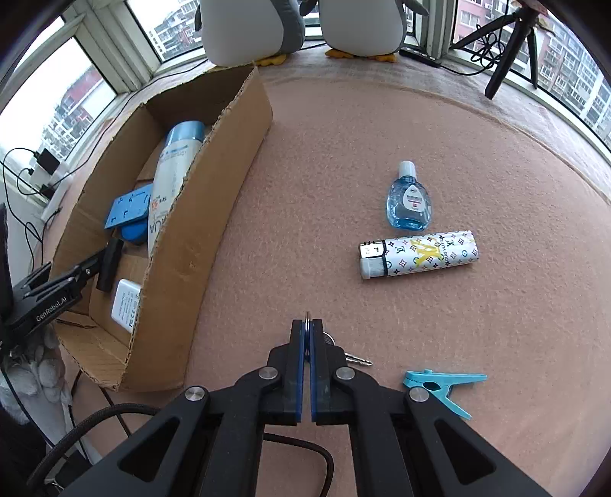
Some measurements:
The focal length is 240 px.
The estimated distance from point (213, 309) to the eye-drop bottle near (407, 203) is 14.6 cm.
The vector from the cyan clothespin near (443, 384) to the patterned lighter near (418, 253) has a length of 7.9 cm.
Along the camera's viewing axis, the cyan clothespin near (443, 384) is 10.4 cm out.
